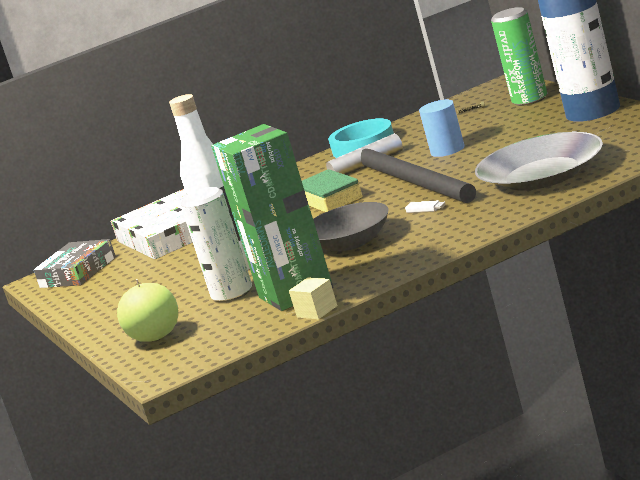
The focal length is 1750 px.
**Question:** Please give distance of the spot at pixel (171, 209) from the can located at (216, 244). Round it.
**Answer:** The 3D distance between the spot at pixel (171, 209) and the can located at (216, 244) comes to 0.3 metres.

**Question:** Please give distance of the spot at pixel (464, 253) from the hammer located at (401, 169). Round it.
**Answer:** The 3D distance between the spot at pixel (464, 253) and the hammer located at (401, 169) comes to 0.3 metres.

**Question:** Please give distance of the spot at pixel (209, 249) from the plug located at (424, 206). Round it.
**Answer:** The 3D distance between the spot at pixel (209, 249) and the plug located at (424, 206) comes to 0.3 metres.

